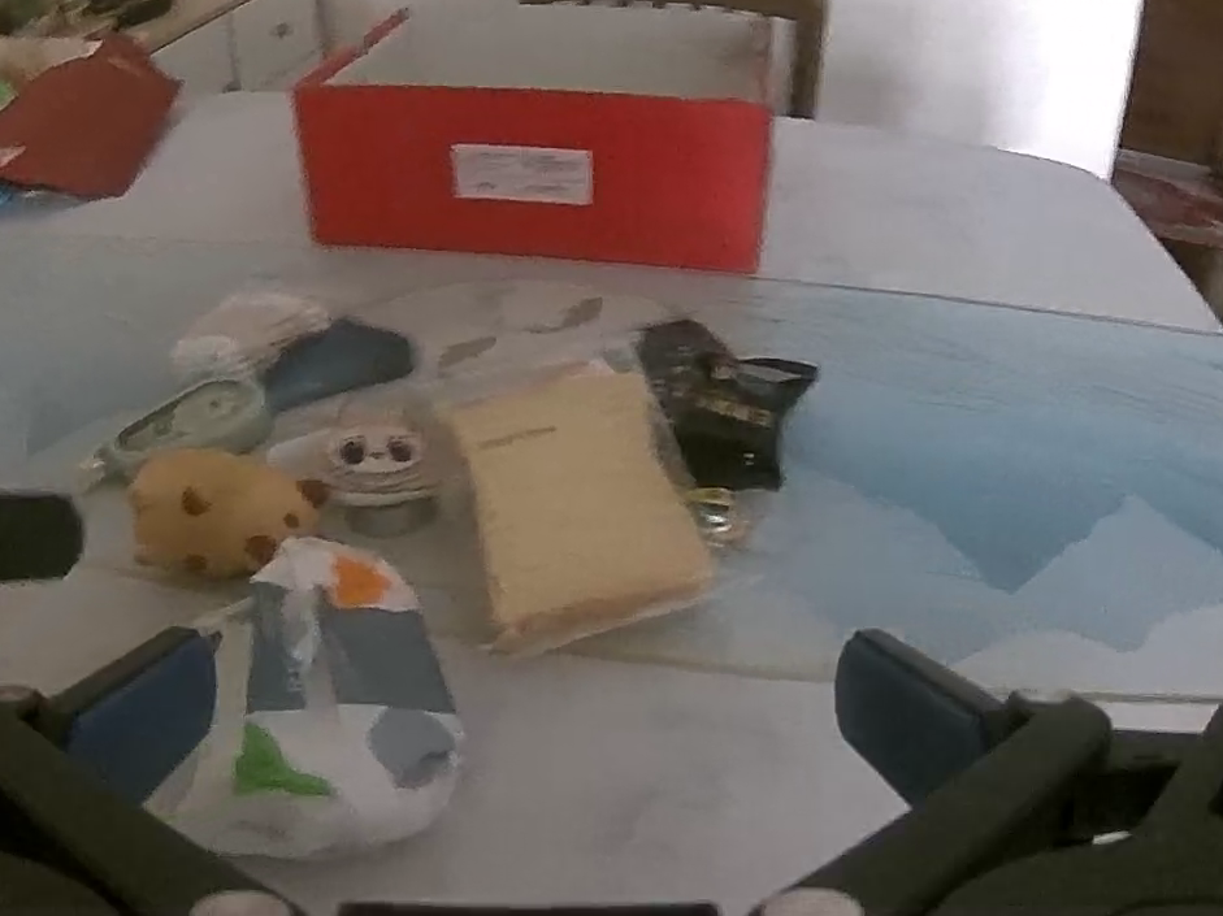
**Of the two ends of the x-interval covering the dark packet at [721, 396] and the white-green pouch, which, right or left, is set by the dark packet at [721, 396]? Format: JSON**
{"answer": "right"}

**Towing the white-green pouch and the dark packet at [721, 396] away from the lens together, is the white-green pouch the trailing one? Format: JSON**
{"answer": "yes"}

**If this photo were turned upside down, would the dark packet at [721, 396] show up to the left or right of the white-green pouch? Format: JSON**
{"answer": "left"}

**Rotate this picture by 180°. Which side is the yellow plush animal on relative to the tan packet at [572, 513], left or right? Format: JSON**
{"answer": "right"}

